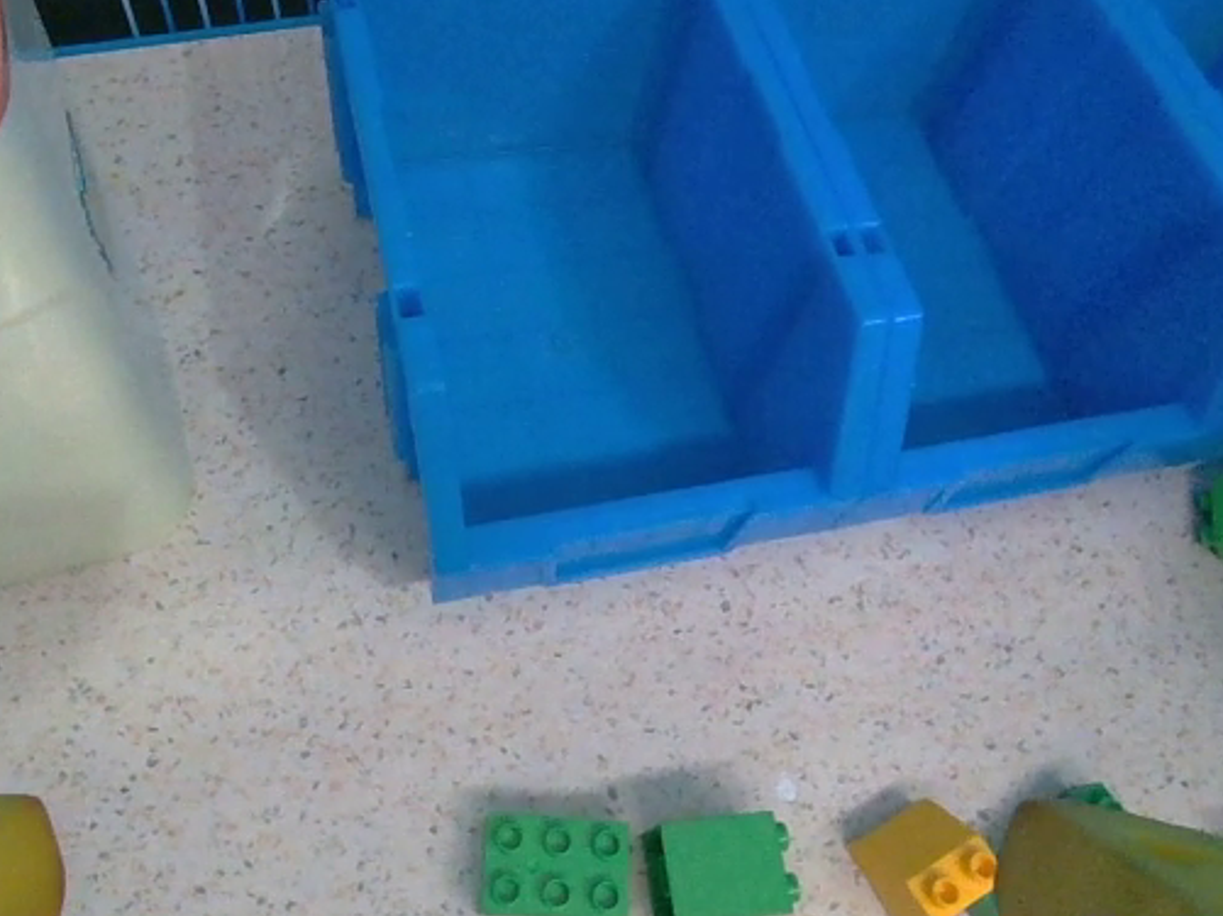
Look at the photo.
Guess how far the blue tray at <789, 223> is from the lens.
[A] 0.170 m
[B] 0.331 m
[B]

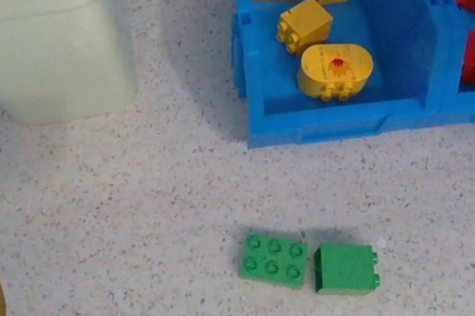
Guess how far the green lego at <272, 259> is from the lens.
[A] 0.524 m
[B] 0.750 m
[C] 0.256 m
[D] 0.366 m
[D]

